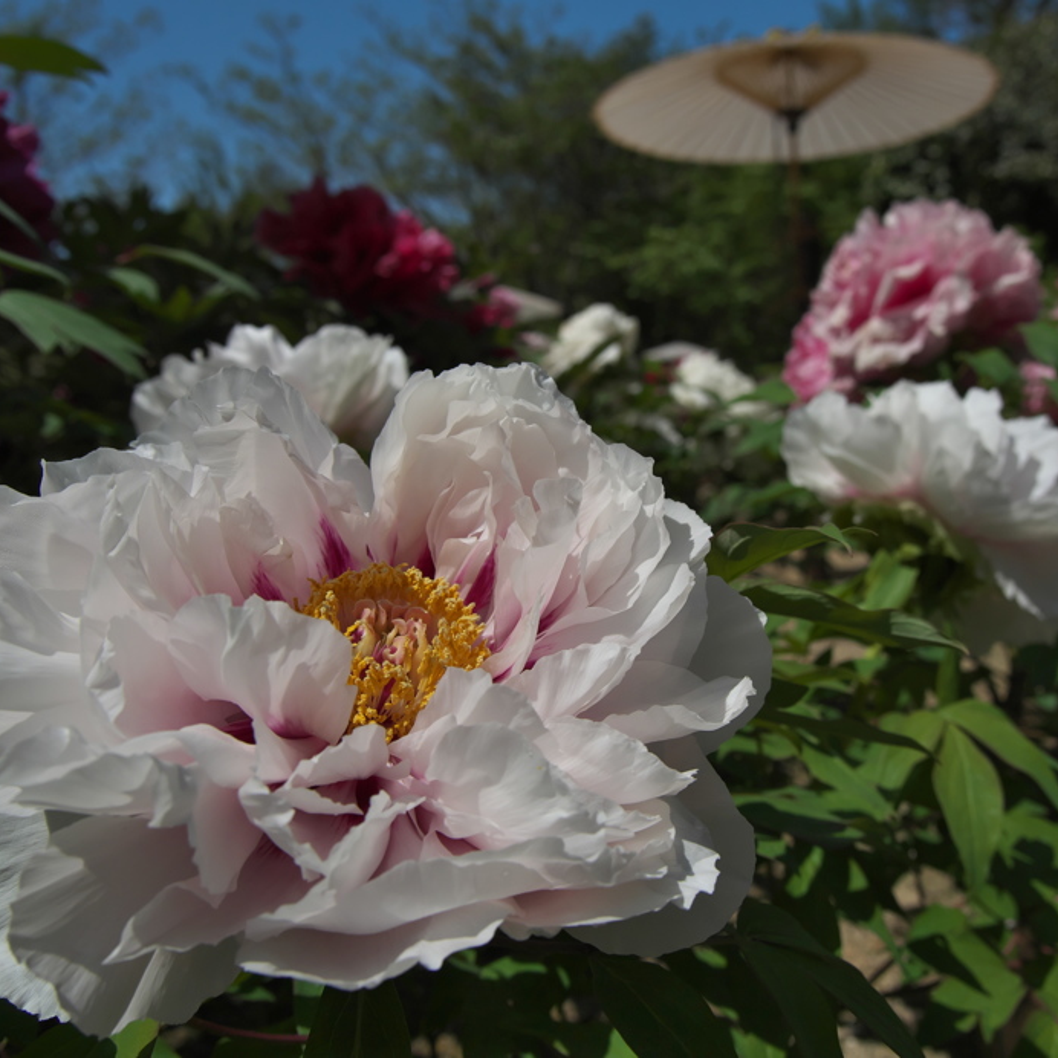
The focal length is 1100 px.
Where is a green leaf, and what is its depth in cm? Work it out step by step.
Location: (846, 616)
Opposite edges: (745, 590), (960, 647)
Span in the image = sqrt((960 - 745)^2 + (647 - 590)^2) = 222 px
Actual span ≈ 7.7 cm
Depth = focal length * actual span / span in the image = 1100 * 7.7 / 222 = 38.2 cm
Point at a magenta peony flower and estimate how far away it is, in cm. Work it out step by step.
Location: (911, 295)
Opposite edges: (786, 361), (1025, 240)
Span in the image = sqrt((1025 - 786)^2 + (361 - 240)^2) = 268 px
Actual span ≈ 17.0 cm
Depth = focal length * actual span / span in the image = 1100 * 17.0 / 268 = 69.8 cm
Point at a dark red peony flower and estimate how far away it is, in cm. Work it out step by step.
Location: (361, 251)
Opposite edges: (262, 213), (453, 285)
Span in the image = sqrt((453 - 262)^2 + (285 - 213)^2) = 204 px
Actual span ≈ 14.7 cm
Depth = focal length * actual span / span in the image = 1100 * 14.7 / 204 = 79.3 cm
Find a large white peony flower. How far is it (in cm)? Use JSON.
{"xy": [965, 494], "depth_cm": 49.4}
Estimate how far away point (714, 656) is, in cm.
32.4
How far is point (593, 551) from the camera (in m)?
0.31
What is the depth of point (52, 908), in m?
0.27
